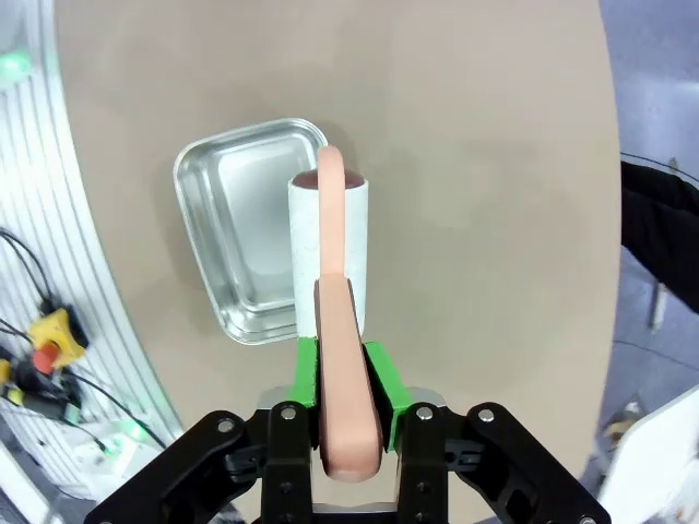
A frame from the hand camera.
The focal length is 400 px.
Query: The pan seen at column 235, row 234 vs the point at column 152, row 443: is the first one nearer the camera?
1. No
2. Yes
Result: 2
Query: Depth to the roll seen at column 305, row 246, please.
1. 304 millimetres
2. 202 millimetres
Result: 2
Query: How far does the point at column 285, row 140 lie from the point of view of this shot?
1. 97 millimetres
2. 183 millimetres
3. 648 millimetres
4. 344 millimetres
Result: 4
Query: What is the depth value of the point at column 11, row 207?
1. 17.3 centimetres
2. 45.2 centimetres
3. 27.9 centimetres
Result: 2
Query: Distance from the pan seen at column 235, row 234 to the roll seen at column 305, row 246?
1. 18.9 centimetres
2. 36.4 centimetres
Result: 1
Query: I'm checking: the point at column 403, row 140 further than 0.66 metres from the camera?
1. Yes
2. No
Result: 2
